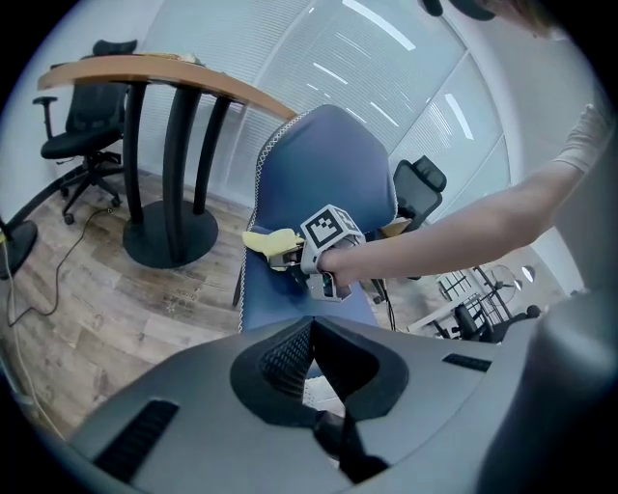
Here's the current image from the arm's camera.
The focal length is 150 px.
Input: Let me know the depth of the chair @ (319,175). No need to be exact. Say it as you would aloud.
Output: three hundred forty-six millimetres
Input: What's the camera depth reading for the cloth @ (264,240)? No need to be exact. Say it as you would aloud.
Output: three hundred forty-six millimetres
Input: Looking at this photo, would you say the spot at (382,164) is nearer to the camera than the spot at (377,297)?
Output: yes
Input: From the camera's viewpoint, is the spot at (226,189) closer in than the spot at (344,229)?
Output: no
Input: the spot at (183,202) further from lens than the spot at (207,328)
Output: yes
Input: Depth reading at the spot at (192,285)? No need to be exact. Say it as you would aloud.
Output: five hundred fifty-seven millimetres
